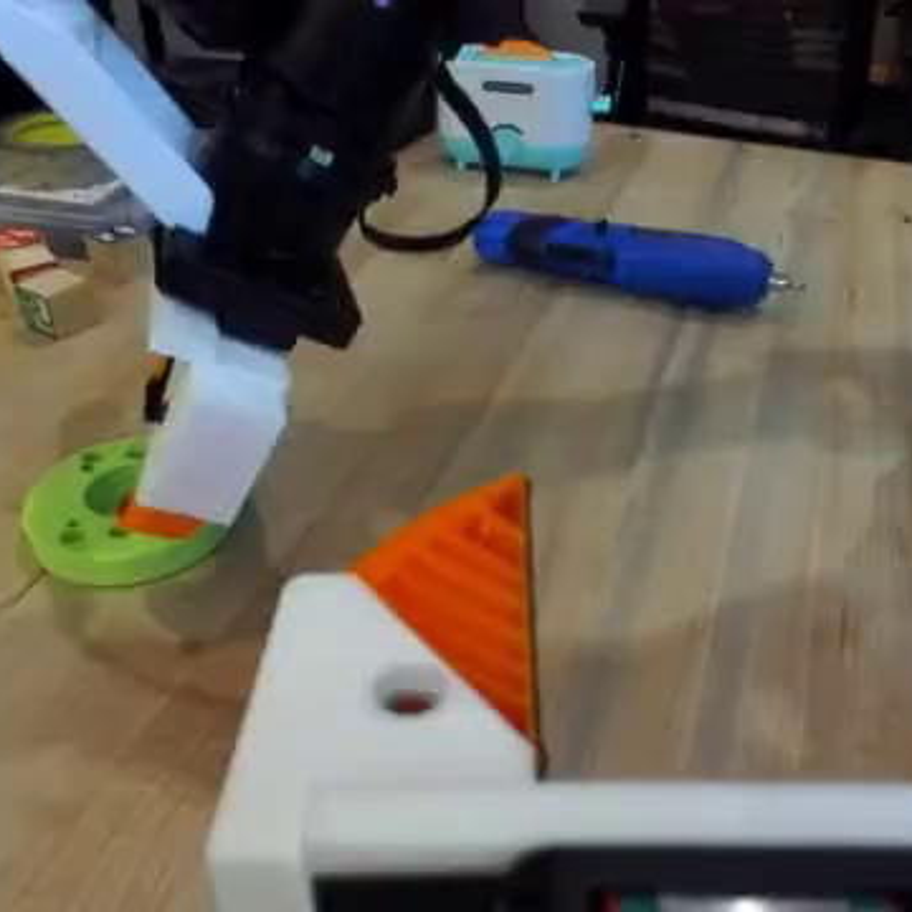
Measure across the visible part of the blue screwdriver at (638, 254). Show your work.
True size ≈ 4.0 cm
Endpoints: (631, 292), (644, 230)
Size in the image = √((644 − 631)² + (292 − 230)²) = 63 px
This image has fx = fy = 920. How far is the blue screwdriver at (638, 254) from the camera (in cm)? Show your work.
Depth = focal length × true size ÷ size in the image = 920 × 4.0 ÷ 63 = 58.4 cm
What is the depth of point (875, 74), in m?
1.818
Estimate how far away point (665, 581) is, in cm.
41.0
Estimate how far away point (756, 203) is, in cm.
78.0
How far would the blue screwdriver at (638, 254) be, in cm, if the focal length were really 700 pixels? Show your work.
Depth = focal length × true size ÷ size in the image = 700 × 4.0 ÷ 63 = 44.4 cm
